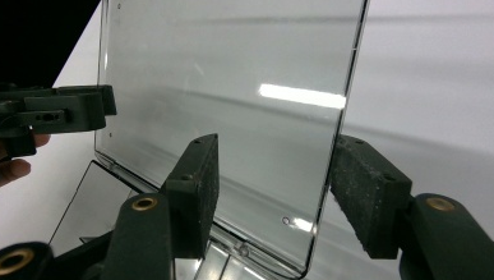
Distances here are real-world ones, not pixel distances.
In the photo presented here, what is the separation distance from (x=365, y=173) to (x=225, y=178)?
135 millimetres

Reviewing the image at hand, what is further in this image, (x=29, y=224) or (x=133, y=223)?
(x=29, y=224)

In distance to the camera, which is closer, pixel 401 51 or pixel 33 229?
pixel 401 51

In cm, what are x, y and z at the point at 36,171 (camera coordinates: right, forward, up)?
(-26.8, 35.6, -4.1)

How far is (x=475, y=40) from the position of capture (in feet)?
0.471

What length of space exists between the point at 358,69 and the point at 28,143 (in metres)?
0.244

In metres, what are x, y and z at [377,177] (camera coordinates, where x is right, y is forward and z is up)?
(0.034, 0.071, -0.010)

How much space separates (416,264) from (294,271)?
10.0cm

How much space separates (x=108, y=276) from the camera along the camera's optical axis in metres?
0.048

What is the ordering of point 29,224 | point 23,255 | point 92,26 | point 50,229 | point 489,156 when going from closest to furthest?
point 23,255, point 489,156, point 50,229, point 29,224, point 92,26

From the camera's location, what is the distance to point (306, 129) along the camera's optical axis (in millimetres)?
174

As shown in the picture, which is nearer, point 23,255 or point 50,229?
point 23,255

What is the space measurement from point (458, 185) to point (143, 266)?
0.140m

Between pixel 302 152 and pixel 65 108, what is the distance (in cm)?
14.8

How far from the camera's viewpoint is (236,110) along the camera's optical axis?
0.689 ft

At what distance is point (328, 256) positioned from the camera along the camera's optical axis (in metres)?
0.146

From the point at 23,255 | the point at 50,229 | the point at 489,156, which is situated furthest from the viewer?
the point at 50,229

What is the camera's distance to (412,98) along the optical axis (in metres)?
0.150

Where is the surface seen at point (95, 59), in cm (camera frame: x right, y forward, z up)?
(-20.6, 37.7, 10.9)

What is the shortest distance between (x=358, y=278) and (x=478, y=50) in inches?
5.22

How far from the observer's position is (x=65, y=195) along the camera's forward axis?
301 millimetres

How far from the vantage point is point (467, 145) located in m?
0.130

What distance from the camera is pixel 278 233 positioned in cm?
16.6
